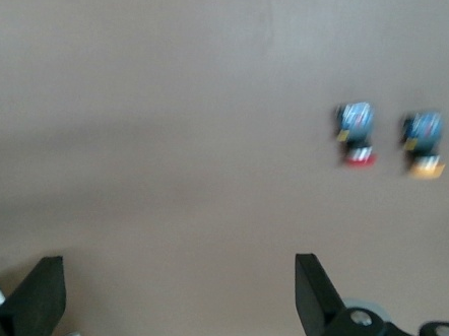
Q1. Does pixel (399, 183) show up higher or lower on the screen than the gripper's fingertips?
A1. higher

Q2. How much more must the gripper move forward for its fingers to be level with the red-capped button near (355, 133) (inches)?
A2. 12.9 in

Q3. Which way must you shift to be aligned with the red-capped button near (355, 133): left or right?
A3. right

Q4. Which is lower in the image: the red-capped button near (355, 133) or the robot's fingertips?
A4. the robot's fingertips

